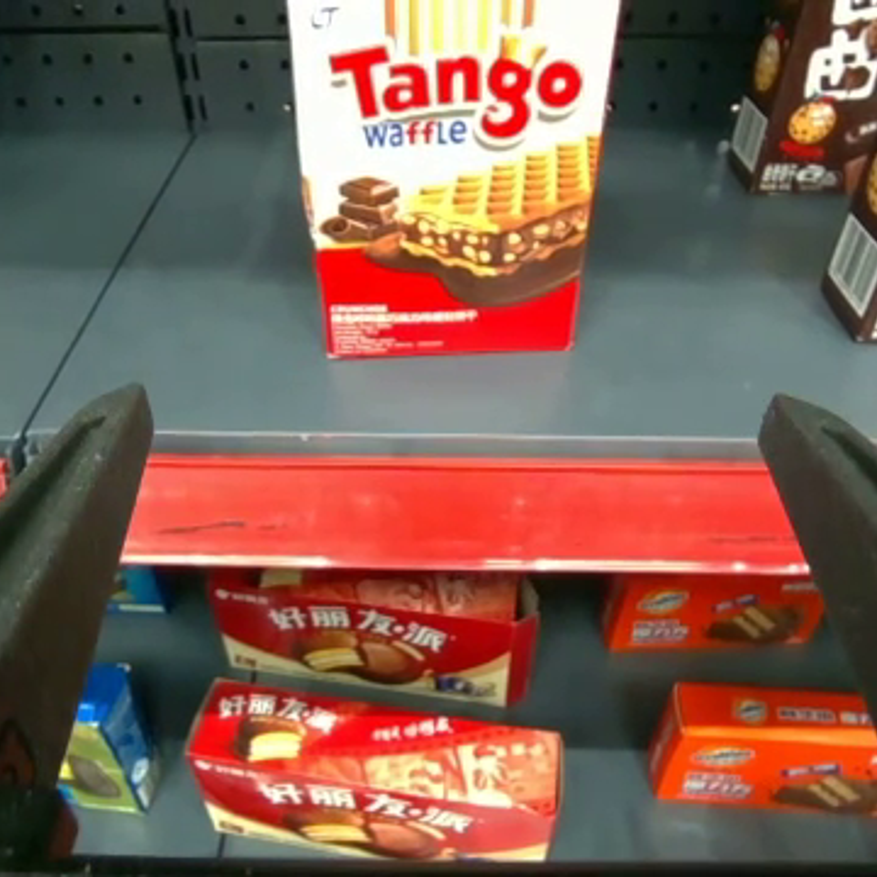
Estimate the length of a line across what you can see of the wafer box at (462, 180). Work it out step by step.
True size ~ 10.9 cm
Edge pixels: (303, 180), (595, 180)
Size in the image = 595 - 303 = 292 px
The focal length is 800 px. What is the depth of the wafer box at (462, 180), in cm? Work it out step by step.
Depth = focal length * true size / size in the image = 800 * 10.9 / 292 = 29.9 cm
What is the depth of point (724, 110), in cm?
51.6
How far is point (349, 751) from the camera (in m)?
0.525
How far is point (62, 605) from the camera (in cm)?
8.9
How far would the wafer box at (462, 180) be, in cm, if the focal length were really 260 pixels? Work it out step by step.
Depth = focal length * true size / size in the image = 260 * 10.9 / 292 = 9.7 cm
